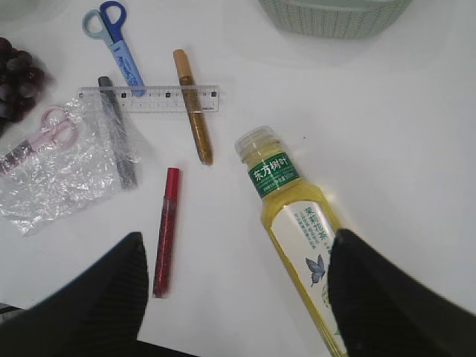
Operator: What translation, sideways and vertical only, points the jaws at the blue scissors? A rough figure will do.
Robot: The offset is 14 centimetres to the left and 3 centimetres up.
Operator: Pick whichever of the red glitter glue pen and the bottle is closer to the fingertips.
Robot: It's the bottle that's closer.
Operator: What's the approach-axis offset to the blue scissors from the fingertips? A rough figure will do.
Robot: 35 centimetres from the fingertips.
